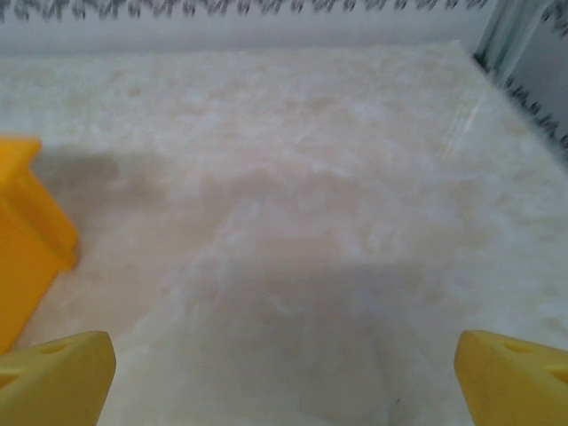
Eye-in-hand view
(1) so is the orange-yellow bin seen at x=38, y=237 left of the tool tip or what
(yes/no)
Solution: Yes
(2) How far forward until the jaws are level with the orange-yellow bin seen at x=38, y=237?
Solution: 3.9 inches in the pointing direction.
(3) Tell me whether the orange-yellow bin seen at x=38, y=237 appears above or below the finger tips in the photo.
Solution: The orange-yellow bin seen at x=38, y=237 appears above the finger tips in the photo.
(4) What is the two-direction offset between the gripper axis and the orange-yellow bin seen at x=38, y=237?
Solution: It's 5.3 inches left and 0.8 inches down in the gripper's frame.
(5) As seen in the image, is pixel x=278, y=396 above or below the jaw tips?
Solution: Pixel x=278, y=396 appears below the jaw tips in the image.
